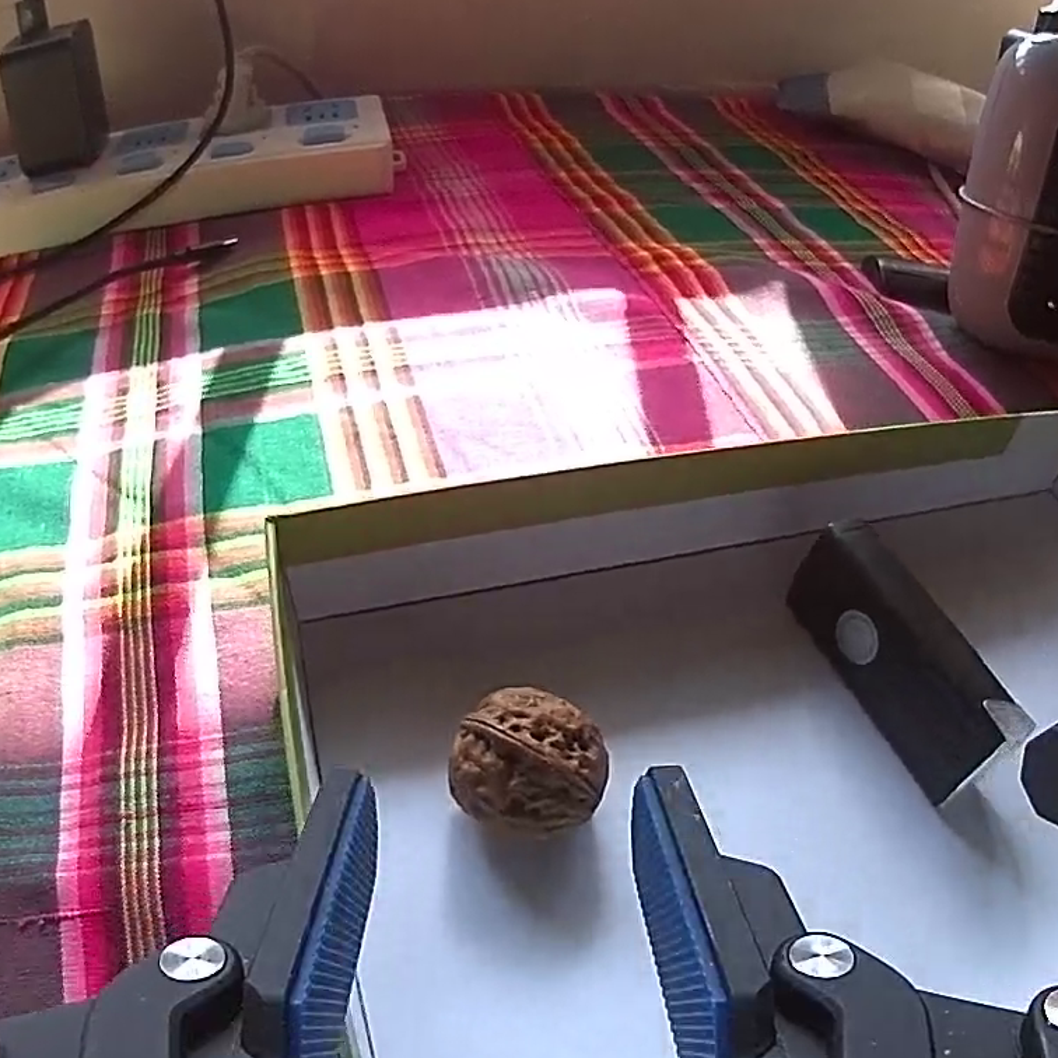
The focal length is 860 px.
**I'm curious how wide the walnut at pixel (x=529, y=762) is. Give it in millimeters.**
~29 millimeters.

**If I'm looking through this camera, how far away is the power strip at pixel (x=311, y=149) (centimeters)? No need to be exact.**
~34 centimeters.

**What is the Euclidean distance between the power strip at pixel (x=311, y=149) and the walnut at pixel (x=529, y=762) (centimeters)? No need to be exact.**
~30 centimeters.

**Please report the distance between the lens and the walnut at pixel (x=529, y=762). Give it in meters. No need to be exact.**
~0.15 meters.

